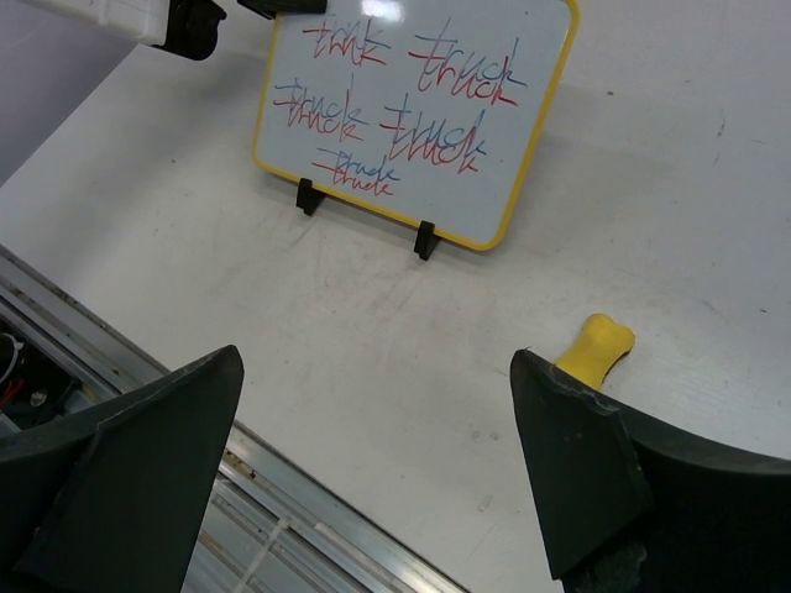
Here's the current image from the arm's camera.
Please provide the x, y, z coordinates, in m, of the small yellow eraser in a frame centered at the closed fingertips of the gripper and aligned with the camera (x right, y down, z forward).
(0.173, 0.012, 0.232)
